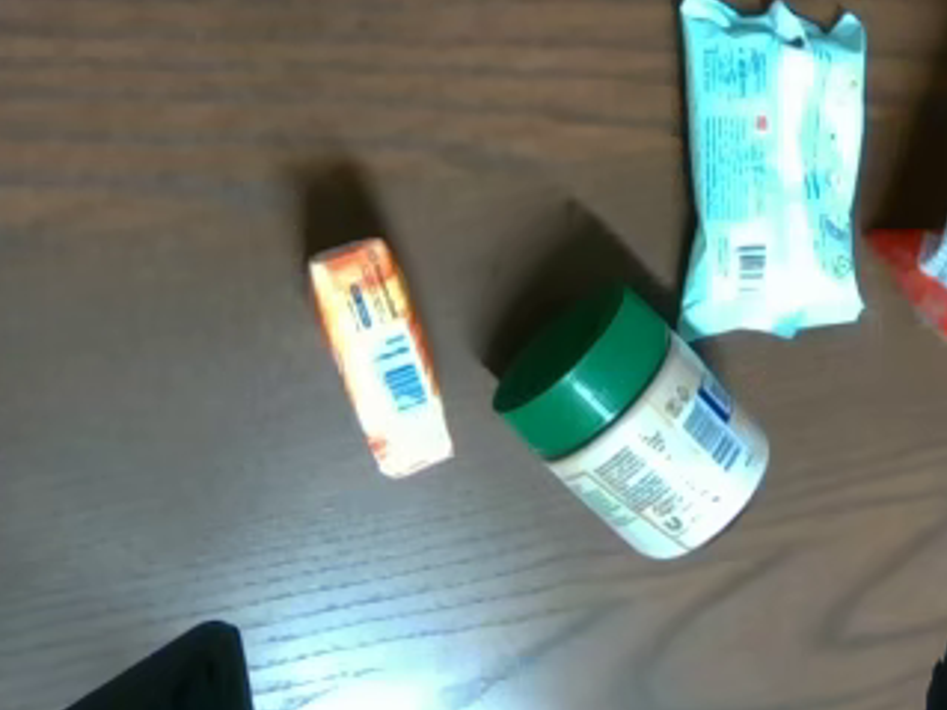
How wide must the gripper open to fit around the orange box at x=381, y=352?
2.7 centimeters or so.
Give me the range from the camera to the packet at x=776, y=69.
37.4 centimeters, roughly.
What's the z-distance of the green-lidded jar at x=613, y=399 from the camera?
Close to 31.8 centimeters.
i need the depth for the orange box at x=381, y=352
30.5 centimeters or so.
